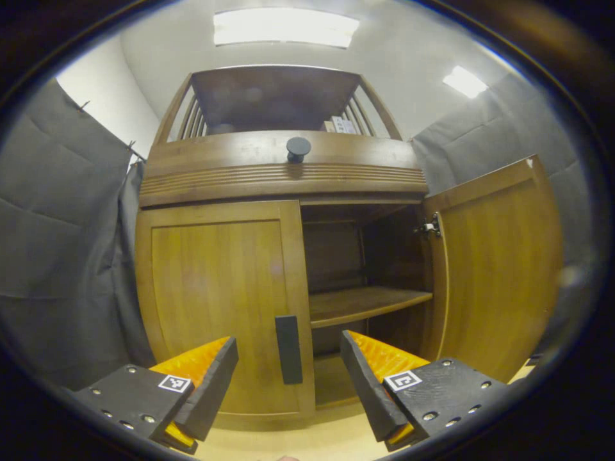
Q1. Which of the shoe cabinet at (282, 169) and the point at (219, 283) is the camera farther from? Format: JSON
A1. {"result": "shoe cabinet at (282, 169)"}

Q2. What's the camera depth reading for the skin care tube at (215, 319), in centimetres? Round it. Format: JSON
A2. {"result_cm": null}

